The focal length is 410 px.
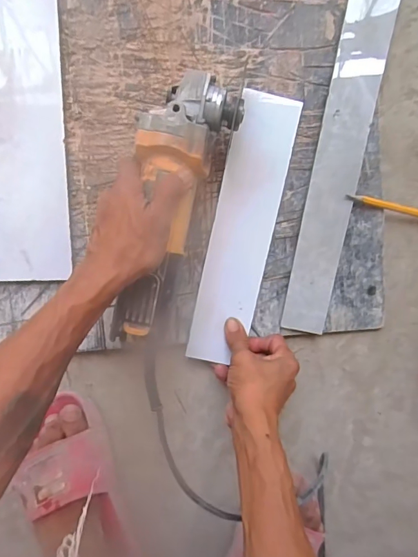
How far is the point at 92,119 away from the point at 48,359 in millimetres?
281

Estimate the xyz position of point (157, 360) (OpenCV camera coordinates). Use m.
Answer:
(-0.059, 0.096, 0.476)

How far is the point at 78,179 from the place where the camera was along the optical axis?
476 millimetres

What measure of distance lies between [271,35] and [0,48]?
284 millimetres

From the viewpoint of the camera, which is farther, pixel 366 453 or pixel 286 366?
pixel 366 453

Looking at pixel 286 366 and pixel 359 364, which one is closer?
pixel 286 366

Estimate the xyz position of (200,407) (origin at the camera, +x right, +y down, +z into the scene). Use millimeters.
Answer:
(-10, 157, 492)

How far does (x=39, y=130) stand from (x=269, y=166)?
0.813 ft

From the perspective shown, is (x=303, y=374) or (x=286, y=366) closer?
(x=286, y=366)

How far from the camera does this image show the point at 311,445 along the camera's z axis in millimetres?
494

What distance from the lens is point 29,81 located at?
459 millimetres

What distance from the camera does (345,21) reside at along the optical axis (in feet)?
1.476

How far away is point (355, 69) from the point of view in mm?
447

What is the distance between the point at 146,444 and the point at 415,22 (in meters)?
0.568

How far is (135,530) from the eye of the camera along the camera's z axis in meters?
0.457

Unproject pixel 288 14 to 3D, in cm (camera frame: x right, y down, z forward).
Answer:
(8.5, -27.9, 46.0)

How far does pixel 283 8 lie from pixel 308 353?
1.247 ft

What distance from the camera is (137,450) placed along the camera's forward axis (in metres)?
0.487

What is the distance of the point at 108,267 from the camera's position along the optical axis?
1.155 feet

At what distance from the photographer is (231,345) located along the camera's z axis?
0.453m

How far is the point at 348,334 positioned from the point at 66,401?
13.56 inches
